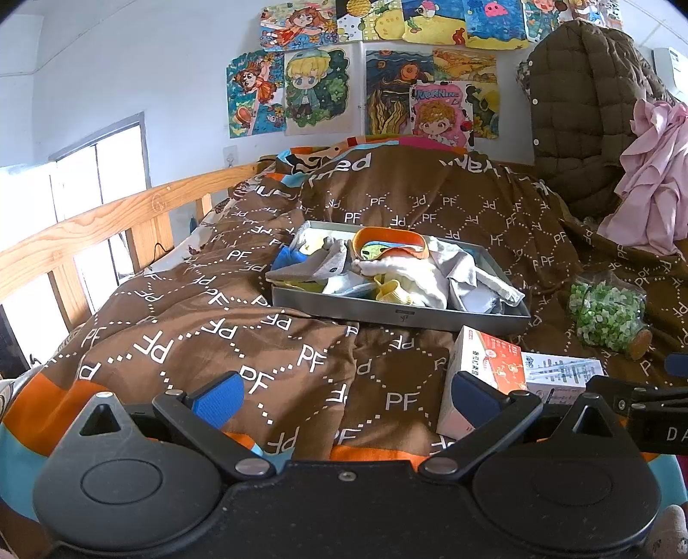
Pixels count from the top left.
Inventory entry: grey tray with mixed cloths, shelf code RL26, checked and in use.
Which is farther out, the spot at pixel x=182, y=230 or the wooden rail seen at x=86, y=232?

the spot at pixel x=182, y=230

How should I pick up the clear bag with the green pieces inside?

Grip it gently around the middle so that the thin bag doesn't tear and spill the green pieces.

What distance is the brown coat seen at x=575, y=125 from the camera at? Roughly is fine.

650 millimeters

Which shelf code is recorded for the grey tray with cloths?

The shelf code recorded for the grey tray is RL26.

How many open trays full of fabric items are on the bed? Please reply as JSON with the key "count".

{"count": 1}

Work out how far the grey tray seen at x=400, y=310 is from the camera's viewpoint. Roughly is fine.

388 millimeters

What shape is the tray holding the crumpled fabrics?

A shallow rectangle

